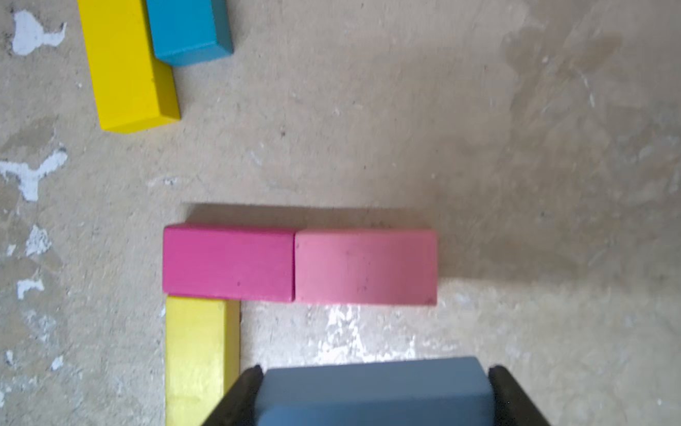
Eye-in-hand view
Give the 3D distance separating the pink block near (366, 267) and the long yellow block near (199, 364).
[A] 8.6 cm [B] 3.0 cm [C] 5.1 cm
[A]
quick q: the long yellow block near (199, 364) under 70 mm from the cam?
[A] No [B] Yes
[A]
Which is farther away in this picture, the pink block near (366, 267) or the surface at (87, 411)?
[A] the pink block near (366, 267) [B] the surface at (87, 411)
[B]
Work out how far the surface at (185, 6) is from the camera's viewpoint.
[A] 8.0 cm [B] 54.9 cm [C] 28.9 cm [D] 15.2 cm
[D]
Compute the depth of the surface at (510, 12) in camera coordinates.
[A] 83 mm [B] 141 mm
[B]
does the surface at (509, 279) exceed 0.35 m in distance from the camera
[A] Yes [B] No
[B]
